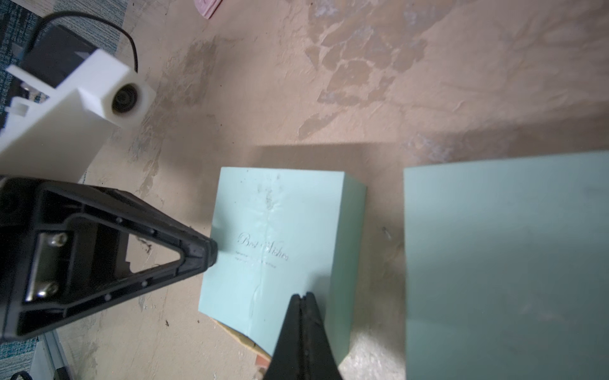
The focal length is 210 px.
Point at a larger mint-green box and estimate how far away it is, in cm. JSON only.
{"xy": [288, 217], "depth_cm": 12.0}
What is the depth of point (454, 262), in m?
0.07
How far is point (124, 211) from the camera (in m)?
0.12
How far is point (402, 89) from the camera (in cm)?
12.8
